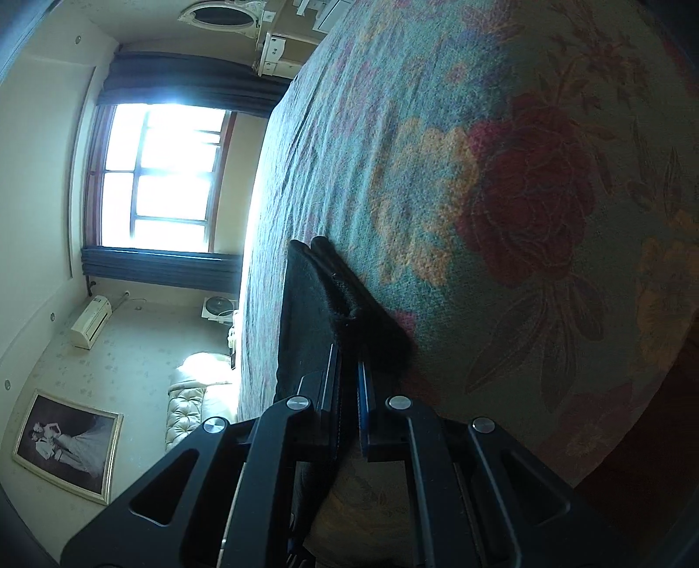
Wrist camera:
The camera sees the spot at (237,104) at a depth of 240.3cm.
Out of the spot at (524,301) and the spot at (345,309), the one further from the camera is the spot at (345,309).
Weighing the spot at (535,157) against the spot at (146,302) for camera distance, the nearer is the spot at (535,157).
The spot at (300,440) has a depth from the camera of 6.6cm.
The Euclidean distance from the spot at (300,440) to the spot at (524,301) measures 8.2cm.
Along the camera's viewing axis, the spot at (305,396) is 8.1cm out.
